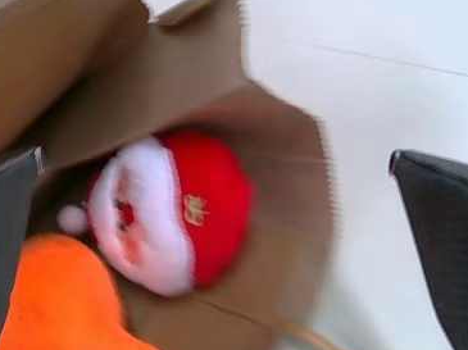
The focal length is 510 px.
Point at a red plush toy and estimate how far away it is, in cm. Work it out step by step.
Pixel: (168, 204)
Edge pixels: (117, 268), (229, 150)
Size in the image = sqrt((229 - 117)^2 + (268 - 150)^2) = 163 px
Real size: about 6.3 cm
Distance = focal length * real size / size in the image = 510 * 6.3 / 163 = 19.7 cm
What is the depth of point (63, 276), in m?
0.168
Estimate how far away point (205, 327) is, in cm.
18.9
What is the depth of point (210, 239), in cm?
18.8
